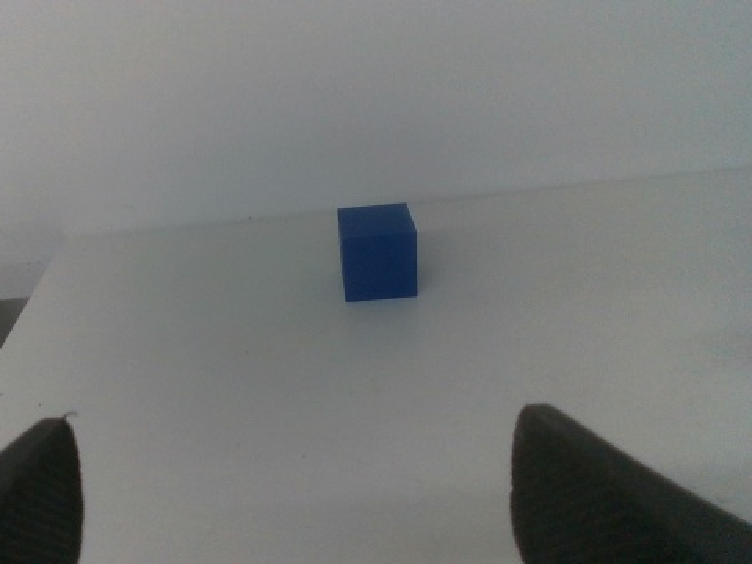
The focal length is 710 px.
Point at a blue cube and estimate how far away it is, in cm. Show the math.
Location: (375, 226)
Edge pixels: (375, 205), (383, 297)
Size in pixels = √((383 - 375)² + (297 - 205)²) = 92 px
True size ≈ 6.7 cm
Depth = focal length · true size / size in pixels = 710 · 6.7 / 92 = 51.7 cm
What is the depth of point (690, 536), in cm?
7.6
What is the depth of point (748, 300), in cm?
45.8
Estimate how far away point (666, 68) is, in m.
0.587
